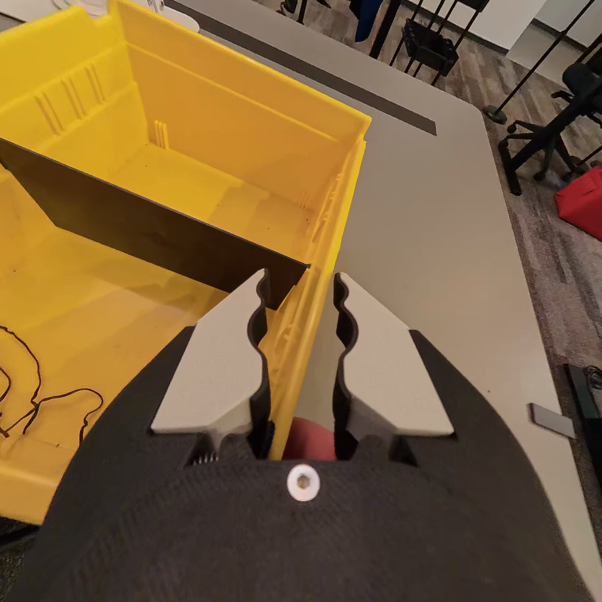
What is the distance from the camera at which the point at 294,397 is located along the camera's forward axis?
0.112m

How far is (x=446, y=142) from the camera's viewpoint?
45.6 centimetres

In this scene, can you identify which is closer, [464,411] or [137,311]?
[464,411]

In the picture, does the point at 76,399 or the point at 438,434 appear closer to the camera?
the point at 438,434

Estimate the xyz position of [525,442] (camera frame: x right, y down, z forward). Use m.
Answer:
(0.201, 0.126, 0.239)

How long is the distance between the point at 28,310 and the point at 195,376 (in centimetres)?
17.9

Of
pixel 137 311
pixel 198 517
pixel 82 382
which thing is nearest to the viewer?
pixel 198 517

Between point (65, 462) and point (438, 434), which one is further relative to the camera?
point (65, 462)

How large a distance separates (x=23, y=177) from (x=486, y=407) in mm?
256

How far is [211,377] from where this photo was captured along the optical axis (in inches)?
2.95

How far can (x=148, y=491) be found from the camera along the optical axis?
49 millimetres

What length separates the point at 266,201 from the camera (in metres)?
0.274

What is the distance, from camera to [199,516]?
1.79 inches

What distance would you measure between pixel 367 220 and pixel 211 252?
8.03 inches

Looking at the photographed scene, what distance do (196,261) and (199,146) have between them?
142 millimetres

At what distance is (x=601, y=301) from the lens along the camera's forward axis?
5.238 ft

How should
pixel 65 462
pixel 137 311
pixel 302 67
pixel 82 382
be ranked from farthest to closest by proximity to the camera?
pixel 302 67 → pixel 137 311 → pixel 82 382 → pixel 65 462

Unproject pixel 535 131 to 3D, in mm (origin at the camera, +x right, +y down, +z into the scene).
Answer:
(1932, -1404, 2186)

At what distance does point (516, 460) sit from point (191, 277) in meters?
0.211

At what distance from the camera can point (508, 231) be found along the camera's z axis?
383 mm

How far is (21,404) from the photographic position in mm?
153

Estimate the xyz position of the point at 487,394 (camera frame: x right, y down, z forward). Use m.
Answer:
(0.175, 0.088, 0.251)

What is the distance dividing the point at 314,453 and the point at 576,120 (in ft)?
15.660
